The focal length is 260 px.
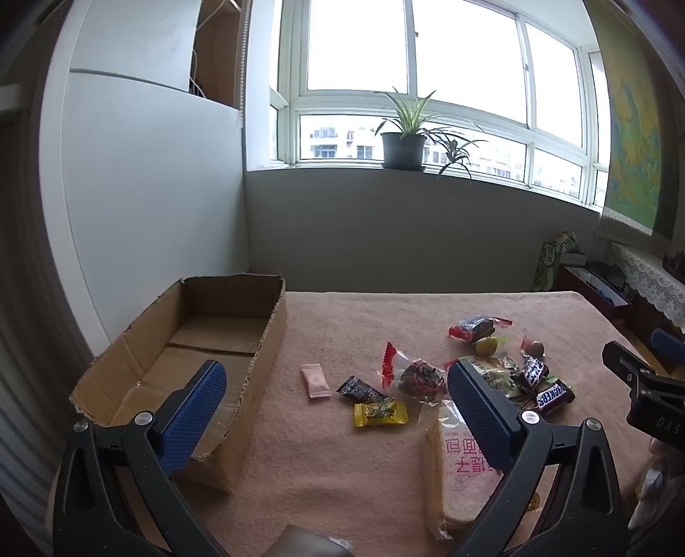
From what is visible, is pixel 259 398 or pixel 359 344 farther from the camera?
pixel 359 344

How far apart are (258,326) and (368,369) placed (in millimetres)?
156

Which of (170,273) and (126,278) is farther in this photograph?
(170,273)

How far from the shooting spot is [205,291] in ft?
1.131

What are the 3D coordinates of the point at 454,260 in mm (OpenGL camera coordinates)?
(402, 85, -840)

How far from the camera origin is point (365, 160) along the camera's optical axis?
140.5 centimetres

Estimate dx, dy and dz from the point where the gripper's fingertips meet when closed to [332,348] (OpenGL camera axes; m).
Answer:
(-0.006, -0.041, -0.175)

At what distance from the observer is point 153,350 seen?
0.852ft

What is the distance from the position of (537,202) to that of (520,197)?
0.304 feet

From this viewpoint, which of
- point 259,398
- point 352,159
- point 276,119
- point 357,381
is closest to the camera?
point 259,398

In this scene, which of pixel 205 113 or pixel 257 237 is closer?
pixel 205 113

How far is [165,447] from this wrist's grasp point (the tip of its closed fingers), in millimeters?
92

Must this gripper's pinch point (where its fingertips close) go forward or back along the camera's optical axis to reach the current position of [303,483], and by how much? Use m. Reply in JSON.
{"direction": "forward", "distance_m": 0.025}

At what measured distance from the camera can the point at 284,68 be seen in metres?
1.085

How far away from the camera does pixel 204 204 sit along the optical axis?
52.0cm

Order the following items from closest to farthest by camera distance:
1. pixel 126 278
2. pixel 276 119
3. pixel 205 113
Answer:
pixel 126 278, pixel 205 113, pixel 276 119

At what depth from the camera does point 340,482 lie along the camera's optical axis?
0.518ft

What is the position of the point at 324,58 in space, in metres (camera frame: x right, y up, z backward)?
(-0.077, 1.305, -1.104)

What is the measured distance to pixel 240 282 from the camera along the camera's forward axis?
1.113 ft

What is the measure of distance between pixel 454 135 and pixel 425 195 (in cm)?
21.5

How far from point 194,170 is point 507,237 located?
3.192 feet

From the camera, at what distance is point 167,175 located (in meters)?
0.366

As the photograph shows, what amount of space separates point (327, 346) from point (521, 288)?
3.142 ft

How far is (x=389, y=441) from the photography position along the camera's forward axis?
19.2 centimetres

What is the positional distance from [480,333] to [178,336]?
38.9cm

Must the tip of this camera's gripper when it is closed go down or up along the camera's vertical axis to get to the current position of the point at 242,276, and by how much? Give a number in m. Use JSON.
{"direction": "up", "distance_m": 0.047}

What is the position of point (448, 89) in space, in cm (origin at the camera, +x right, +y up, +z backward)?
(66.8, 118.1, -116.7)
